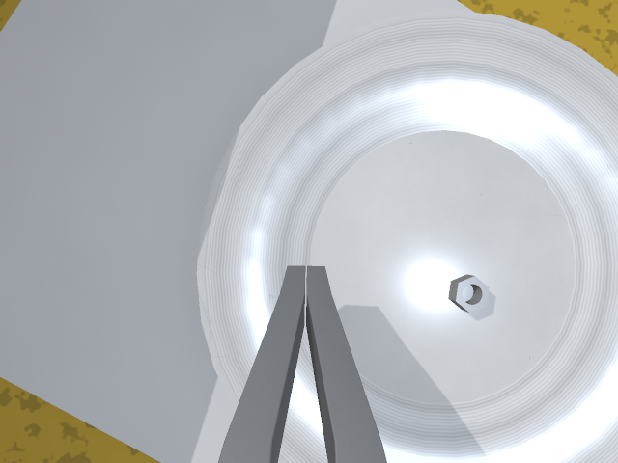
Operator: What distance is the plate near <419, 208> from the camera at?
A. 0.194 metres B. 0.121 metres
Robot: A. 0.194 metres
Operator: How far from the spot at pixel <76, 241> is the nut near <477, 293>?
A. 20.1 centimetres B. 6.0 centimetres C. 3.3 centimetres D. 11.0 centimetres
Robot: A. 20.1 centimetres
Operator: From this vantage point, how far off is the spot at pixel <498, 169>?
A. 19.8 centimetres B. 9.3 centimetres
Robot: A. 19.8 centimetres
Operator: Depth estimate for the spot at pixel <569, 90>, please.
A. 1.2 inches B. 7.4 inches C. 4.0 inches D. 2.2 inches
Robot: B. 7.4 inches
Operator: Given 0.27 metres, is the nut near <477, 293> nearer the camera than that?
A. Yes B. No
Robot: A. Yes
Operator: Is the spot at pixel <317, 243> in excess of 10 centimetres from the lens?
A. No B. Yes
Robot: B. Yes
